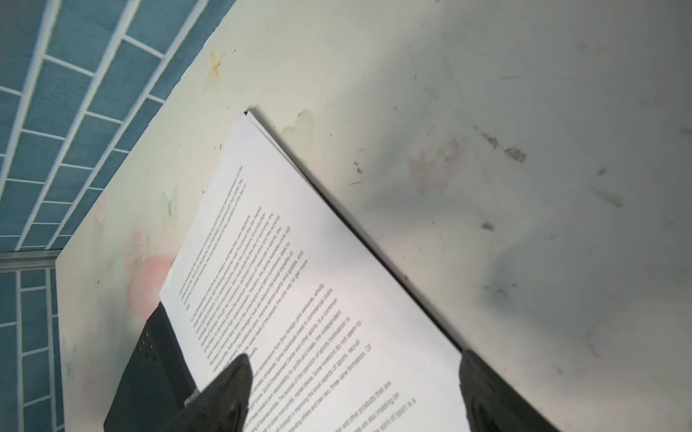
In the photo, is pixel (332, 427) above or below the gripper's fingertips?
below

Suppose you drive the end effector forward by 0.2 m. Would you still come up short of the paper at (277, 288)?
no

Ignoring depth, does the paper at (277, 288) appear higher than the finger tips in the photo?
yes

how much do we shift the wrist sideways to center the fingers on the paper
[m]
0.052 m to the left

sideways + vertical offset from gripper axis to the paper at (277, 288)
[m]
0.052 m to the left, then 0.033 m down

